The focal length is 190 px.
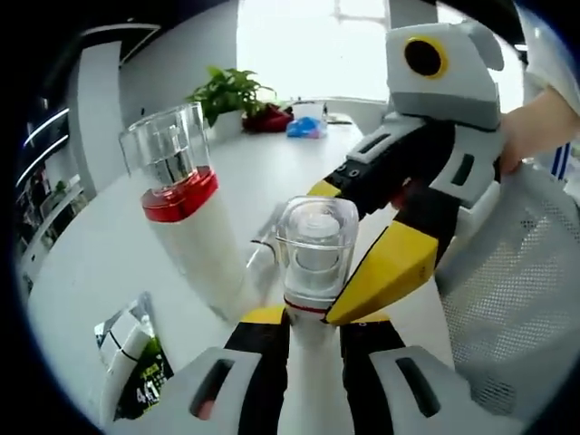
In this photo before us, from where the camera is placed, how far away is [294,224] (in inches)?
2.83

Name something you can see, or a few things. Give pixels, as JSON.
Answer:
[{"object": "tube", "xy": [122, 350]}]

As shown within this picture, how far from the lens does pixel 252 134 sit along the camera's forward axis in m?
0.785

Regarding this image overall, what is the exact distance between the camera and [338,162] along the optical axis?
44.6cm

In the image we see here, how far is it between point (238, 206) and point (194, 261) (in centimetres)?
22.5

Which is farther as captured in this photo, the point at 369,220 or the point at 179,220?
the point at 369,220

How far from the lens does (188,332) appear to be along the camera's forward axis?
0.133 meters

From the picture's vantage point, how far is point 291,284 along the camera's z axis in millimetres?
78

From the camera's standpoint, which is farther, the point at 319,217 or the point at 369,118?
the point at 369,118

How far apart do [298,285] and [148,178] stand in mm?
84

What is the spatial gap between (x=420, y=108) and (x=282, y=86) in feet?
7.190

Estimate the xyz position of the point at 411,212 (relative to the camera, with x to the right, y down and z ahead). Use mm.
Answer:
(42, -4, 69)

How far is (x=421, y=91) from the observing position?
8.0 centimetres

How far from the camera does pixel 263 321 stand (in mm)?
87

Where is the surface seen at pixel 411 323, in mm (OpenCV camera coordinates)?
(95, 92, 139)

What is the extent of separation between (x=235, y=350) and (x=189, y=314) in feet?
0.423

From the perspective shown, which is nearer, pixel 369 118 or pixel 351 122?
pixel 351 122

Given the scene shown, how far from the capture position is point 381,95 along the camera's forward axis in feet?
5.520
